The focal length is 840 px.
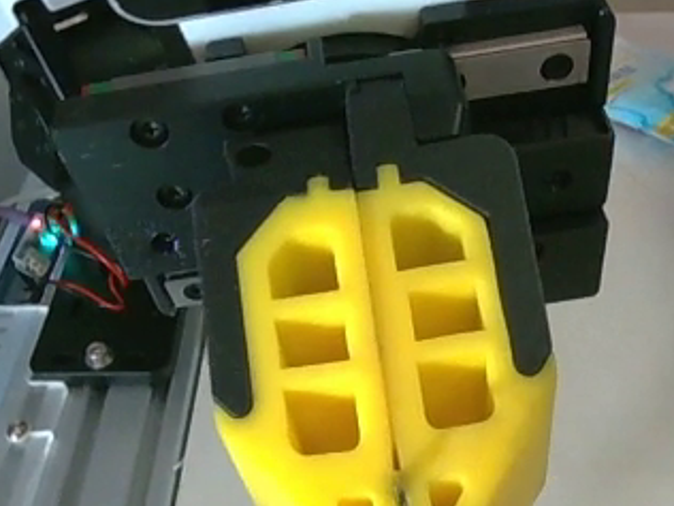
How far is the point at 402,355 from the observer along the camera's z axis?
0.120 m

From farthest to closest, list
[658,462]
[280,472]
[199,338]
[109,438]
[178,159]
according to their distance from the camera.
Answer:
[199,338], [109,438], [658,462], [178,159], [280,472]

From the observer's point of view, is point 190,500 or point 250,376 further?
point 190,500

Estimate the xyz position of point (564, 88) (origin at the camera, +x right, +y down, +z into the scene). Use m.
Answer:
(0.044, -0.031, 0.162)

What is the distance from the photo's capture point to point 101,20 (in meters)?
0.359

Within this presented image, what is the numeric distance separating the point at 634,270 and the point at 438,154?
0.345m

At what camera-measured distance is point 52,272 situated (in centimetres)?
45.8

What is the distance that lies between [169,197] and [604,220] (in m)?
0.087

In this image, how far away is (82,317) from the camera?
0.428 meters

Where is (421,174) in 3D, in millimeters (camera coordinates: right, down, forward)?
(13, -12, 133)

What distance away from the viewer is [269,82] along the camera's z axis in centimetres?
14.9

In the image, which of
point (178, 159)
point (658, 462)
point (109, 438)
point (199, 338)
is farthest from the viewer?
point (199, 338)

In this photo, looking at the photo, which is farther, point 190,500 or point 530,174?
point 190,500

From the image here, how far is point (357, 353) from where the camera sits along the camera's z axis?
12.0 centimetres

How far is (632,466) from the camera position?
1.171 ft

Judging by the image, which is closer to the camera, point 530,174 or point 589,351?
point 530,174

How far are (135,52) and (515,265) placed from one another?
0.279 m

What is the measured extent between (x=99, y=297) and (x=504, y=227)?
0.338m

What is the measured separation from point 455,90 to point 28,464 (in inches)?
12.13

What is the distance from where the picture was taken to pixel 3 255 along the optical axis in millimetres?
483

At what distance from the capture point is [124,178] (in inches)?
6.03

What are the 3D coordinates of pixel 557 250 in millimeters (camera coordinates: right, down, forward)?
(46, 0, 173)
